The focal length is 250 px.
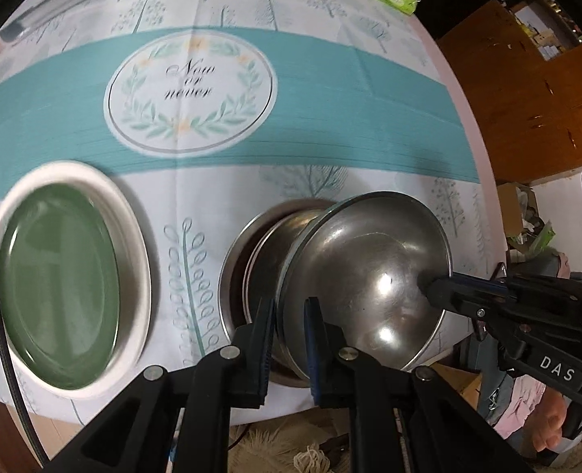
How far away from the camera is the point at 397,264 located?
0.142 m

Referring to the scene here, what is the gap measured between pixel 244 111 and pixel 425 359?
383 mm

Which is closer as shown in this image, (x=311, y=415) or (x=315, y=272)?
(x=315, y=272)

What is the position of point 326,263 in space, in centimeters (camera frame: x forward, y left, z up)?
(13.5, -1.9, -1.5)

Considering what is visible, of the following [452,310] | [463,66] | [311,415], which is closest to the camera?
[452,310]

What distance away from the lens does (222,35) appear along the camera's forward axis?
0.244 metres

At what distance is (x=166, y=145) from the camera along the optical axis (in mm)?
209

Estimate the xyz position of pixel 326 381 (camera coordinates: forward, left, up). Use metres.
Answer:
(0.068, -0.011, -0.045)

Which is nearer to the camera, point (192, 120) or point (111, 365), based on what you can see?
point (111, 365)

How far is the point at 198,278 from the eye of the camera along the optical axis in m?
0.204

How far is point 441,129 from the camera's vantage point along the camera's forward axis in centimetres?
35.2

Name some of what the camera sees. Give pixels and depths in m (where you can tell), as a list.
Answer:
- white plate [133,251]: 0.174 m
- stacked steel bowls [247,259]: 0.166 m
- counter [369,96]: 0.302 m
- green plate [56,275]

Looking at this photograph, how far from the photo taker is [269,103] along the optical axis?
0.821 ft

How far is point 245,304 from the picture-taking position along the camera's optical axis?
0.517 ft

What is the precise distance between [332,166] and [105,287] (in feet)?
0.804

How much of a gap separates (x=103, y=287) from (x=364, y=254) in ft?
0.661

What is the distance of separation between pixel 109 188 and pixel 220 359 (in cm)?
18.4

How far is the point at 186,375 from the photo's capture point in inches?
2.77
